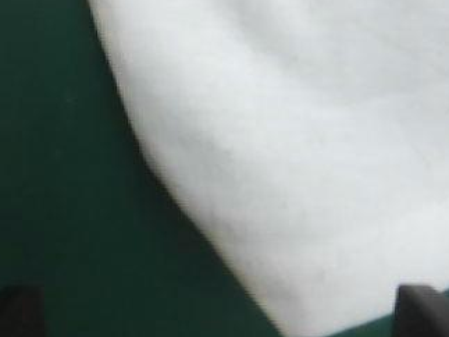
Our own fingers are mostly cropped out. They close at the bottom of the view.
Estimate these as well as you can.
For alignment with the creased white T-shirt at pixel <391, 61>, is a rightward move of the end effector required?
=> Yes
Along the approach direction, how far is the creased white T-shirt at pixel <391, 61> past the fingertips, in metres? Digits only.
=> 0.05
